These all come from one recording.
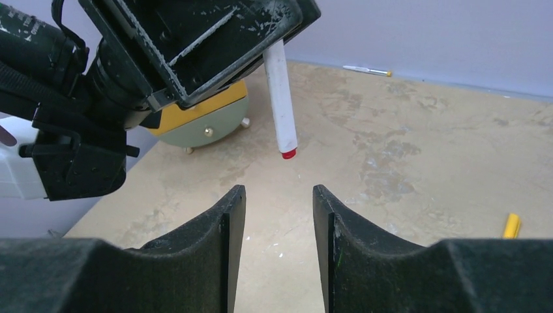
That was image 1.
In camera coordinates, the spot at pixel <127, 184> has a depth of 68.7 centimeters.
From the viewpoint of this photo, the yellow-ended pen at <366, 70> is 69.3 centimeters away.
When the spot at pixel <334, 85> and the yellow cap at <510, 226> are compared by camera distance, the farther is the spot at pixel <334, 85>.
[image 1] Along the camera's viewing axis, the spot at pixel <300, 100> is 69.2 centimeters out.
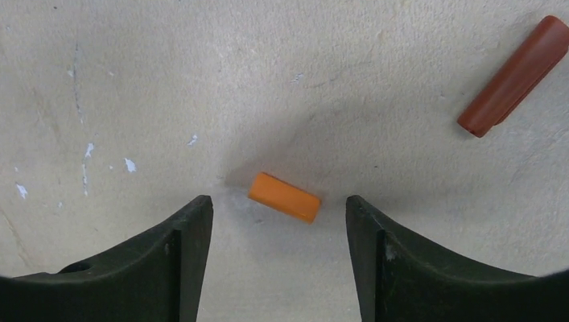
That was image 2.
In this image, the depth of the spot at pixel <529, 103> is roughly 12.6 centimeters.
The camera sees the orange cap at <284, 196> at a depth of 15.1 centimeters.
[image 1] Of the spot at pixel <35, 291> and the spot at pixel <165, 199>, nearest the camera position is the spot at pixel <35, 291>.
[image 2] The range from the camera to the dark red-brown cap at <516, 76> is 11.7 centimeters.
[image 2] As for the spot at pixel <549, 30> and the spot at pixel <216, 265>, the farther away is the spot at pixel <216, 265>.
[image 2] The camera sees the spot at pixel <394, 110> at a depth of 13.6 centimeters.
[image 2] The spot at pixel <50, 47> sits 15.1 centimeters from the camera.
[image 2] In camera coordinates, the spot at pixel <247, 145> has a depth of 15.2 centimeters.
